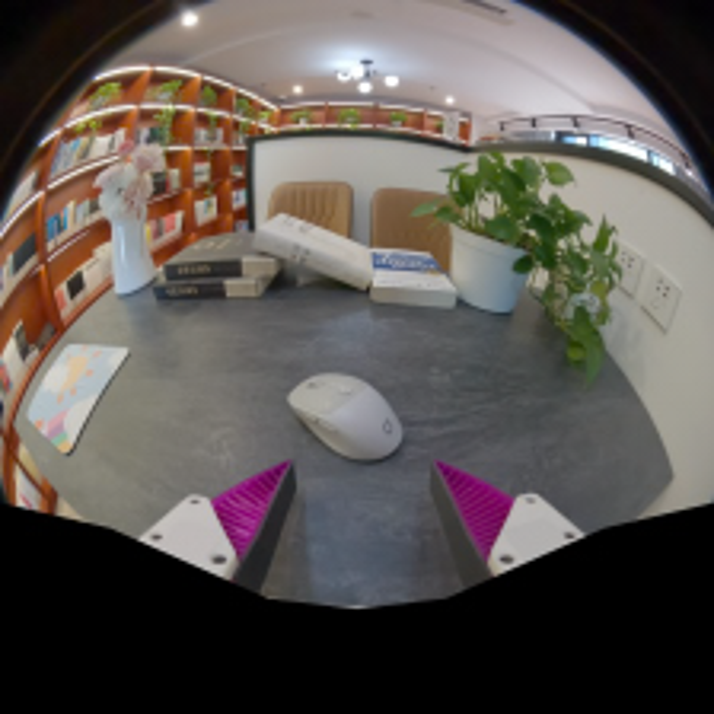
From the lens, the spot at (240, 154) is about 106.3 inches away.
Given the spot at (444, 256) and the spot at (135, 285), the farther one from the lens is the spot at (444, 256).
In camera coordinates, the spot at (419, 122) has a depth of 125.8 inches.
